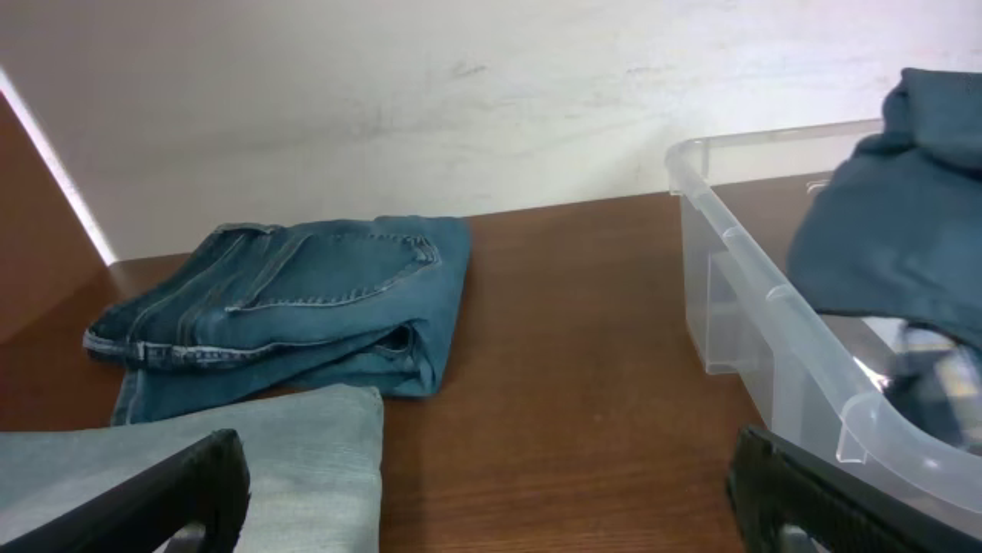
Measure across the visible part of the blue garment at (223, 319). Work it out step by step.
Physical size ≈ 29.4 cm
Opposite edges: (87, 332), (460, 297)
Apparent size = √((460 - 87)² + (332 - 297)²) = 375 px
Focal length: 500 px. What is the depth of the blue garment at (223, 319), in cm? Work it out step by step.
Distance from the camera = focal length · physical size / apparent size = 500 · 29.4 / 375 = 39.2 cm
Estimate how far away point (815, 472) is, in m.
0.072
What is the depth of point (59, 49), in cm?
53.6
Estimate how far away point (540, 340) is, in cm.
39.7
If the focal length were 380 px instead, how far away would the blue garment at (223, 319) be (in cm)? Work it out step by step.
Distance from the camera = focal length · physical size / apparent size = 380 · 29.4 / 375 = 29.8 cm
